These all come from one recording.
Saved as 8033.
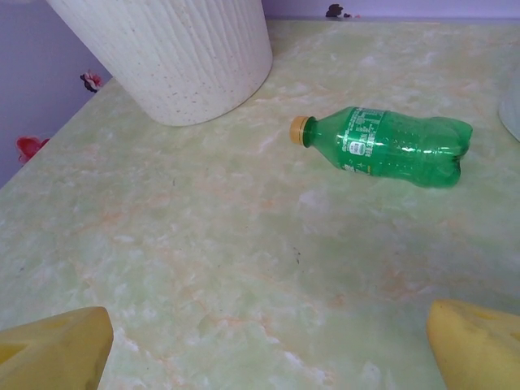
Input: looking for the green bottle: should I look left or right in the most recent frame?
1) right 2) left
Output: 1
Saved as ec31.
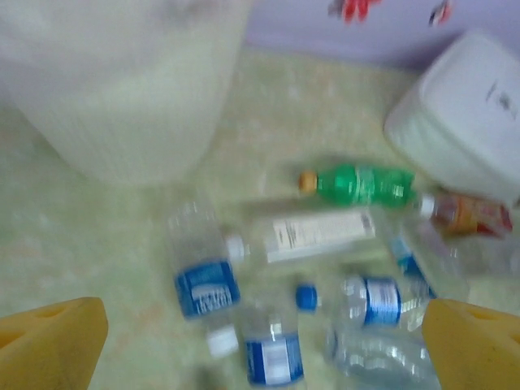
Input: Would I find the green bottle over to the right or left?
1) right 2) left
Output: 1
